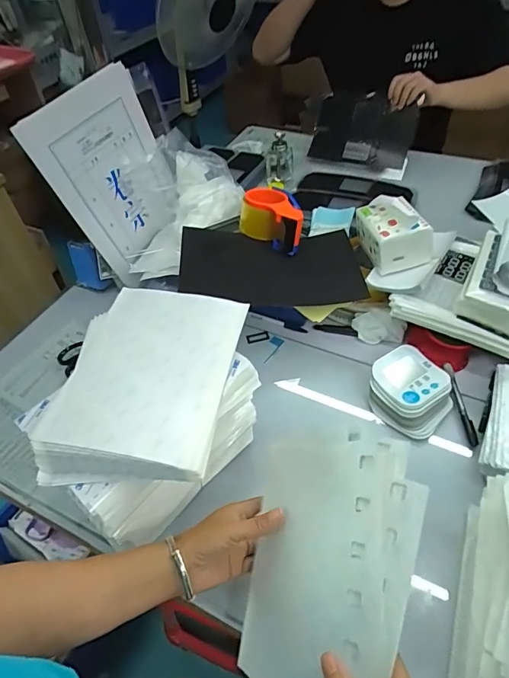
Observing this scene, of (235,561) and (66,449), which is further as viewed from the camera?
(235,561)

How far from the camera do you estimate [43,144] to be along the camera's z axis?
665 mm

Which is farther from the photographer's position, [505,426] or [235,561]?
[505,426]

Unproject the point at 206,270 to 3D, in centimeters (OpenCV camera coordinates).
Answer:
(-8.5, -12.2, 78.2)

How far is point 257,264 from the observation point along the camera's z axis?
79.6 centimetres

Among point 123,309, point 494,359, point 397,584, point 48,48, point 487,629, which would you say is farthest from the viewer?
point 48,48

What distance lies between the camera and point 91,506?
418 millimetres

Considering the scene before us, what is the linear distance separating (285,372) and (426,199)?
1.844ft

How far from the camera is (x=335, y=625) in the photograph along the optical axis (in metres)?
0.371

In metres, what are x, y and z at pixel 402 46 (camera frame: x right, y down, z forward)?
(0.426, -0.841, 1.258)

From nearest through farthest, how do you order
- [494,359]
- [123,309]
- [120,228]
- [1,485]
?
[123,309] → [1,485] → [494,359] → [120,228]

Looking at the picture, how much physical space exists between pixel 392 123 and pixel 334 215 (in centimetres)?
39.9

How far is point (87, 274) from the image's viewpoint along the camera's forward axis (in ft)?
2.718

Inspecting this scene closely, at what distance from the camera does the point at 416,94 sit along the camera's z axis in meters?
1.028

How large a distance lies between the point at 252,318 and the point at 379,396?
269 mm

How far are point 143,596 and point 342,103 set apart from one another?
1.409 m

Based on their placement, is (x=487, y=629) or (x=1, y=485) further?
(x=1, y=485)

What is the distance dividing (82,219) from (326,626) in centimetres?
68.5

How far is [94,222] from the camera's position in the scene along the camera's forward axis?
75.8 cm

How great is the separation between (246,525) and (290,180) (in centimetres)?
84.7

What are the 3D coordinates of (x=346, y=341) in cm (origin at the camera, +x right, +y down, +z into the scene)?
(16.0, 0.5, 76.4)

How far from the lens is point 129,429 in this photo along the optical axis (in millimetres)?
436

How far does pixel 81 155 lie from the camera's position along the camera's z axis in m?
0.708
